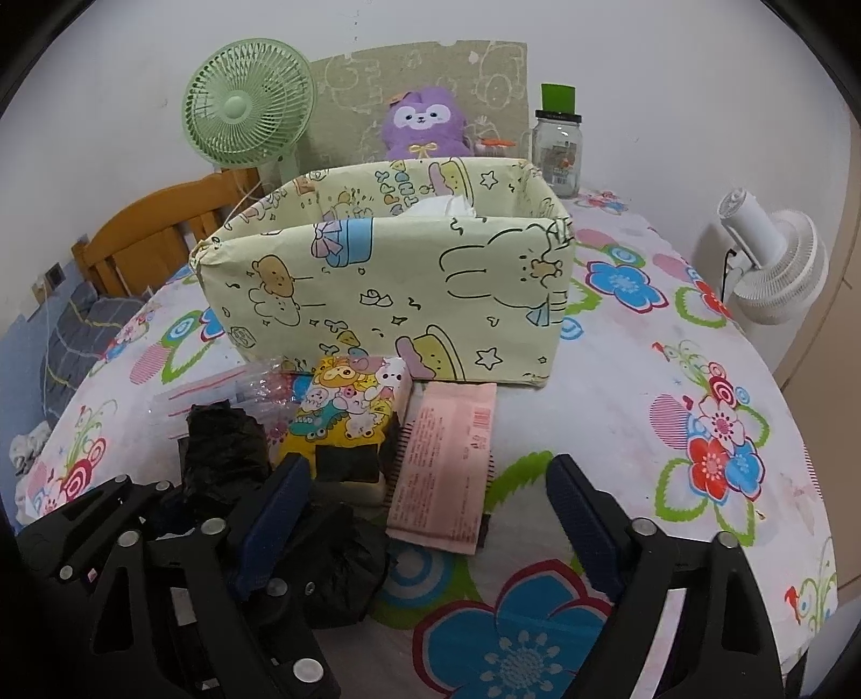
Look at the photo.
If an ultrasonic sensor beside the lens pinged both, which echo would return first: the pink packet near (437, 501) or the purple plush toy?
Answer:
the pink packet
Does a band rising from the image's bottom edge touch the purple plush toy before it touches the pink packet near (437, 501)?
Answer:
no
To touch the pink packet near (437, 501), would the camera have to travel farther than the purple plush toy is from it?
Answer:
no
